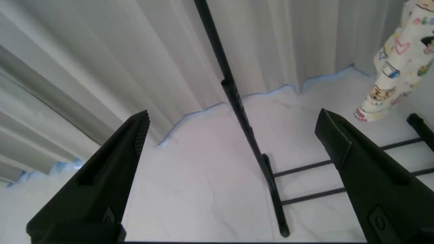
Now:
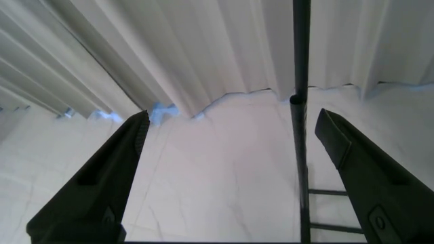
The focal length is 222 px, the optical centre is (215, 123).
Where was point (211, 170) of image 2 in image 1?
[186, 184]
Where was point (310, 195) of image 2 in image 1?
[276, 178]
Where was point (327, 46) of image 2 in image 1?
[256, 55]
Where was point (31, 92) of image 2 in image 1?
out of view
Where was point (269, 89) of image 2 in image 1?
[222, 102]
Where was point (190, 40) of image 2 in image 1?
[141, 72]
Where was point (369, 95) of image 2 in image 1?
[303, 89]
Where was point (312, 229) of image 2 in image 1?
[283, 206]
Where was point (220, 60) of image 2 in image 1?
[172, 85]
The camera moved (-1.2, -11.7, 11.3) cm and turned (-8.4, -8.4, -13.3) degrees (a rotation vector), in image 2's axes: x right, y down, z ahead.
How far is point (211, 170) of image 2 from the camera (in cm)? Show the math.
Match in image 1: (186, 184)
Lens distortion: small
With the camera's turn undone = (186, 184) rotated by (8.4, 8.4, 13.3) degrees = (210, 146)
Shift in y = 146 - 170 = -24 px
Pixels from centre = 146 - 123 = 23 px
Depth = (focal length * move down - pixels from centre * move ahead) / shift = (222 * (-11.7) - 23 * 11.3) / (-24) = (-2597.4 - 259.9) / (-24) = -2857.3 / (-24) = 119.1 cm
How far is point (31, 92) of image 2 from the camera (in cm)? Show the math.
Match in image 1: out of view, so can't triangulate
Estimated depth: about 156.8 cm
